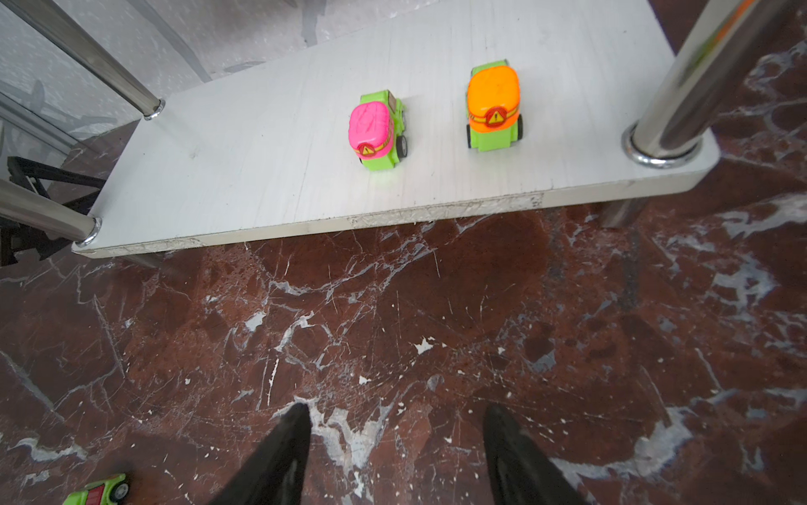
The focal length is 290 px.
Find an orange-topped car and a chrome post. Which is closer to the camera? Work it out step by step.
Orange-topped car: pixel (494, 127), depth ≈ 14.8 cm
Chrome post: pixel (80, 44), depth ≈ 27.7 cm
Depths: 14.8 < 27.7
Closer to the camera: orange-topped car
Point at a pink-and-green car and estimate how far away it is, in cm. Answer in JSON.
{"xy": [376, 137], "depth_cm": 16.3}
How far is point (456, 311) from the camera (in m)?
0.21
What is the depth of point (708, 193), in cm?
18.5
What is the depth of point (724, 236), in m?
0.17
